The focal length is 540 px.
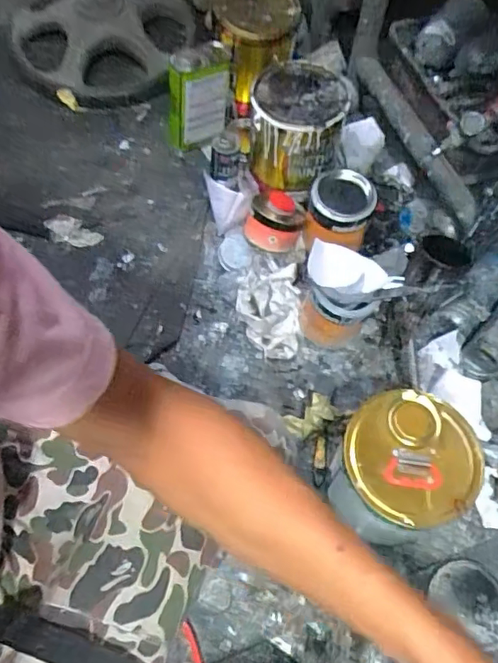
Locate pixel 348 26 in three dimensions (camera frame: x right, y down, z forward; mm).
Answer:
(221, -680, 1200)

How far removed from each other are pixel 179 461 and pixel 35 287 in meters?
0.14

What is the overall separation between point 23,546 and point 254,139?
74.7cm

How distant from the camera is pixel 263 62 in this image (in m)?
0.99

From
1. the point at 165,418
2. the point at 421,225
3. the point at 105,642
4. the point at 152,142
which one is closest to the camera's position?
the point at 165,418

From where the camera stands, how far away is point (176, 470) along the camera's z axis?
1.179 feet

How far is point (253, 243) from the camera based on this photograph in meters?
0.97

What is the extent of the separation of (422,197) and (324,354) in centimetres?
40.5

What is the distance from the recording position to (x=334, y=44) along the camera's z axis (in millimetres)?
1132

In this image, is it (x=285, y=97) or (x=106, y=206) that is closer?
(x=285, y=97)

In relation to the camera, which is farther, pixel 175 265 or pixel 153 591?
pixel 175 265

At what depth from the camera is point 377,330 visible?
932 mm

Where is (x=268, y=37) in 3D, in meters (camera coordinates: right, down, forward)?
(0.036, -0.527, 0.968)

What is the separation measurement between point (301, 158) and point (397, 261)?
269 millimetres

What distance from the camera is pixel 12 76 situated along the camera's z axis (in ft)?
3.82

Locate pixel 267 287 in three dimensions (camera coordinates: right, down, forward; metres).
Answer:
(0.032, -0.076, 0.937)

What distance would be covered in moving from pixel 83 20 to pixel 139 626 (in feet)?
4.11

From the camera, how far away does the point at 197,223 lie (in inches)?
40.47

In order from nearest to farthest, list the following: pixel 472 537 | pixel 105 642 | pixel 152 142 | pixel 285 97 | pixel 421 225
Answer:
pixel 105 642
pixel 472 537
pixel 285 97
pixel 421 225
pixel 152 142

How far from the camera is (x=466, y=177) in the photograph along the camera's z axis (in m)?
0.92

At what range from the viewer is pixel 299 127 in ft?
2.87

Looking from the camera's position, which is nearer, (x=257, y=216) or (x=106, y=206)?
(x=257, y=216)

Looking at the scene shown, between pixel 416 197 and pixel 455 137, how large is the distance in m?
0.25
